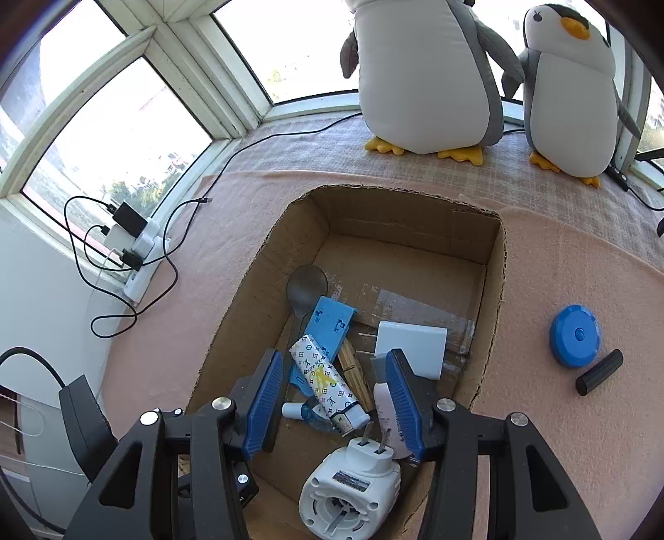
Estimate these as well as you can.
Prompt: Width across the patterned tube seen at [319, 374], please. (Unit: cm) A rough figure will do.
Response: 2 cm

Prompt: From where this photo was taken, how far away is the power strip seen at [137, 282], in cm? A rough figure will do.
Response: 35 cm

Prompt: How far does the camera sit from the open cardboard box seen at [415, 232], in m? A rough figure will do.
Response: 0.20 m

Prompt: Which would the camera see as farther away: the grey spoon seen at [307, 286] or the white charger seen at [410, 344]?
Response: the grey spoon

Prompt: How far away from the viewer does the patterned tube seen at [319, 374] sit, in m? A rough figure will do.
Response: 0.17 m

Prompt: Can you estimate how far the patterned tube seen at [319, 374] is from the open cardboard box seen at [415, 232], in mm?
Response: 134 mm

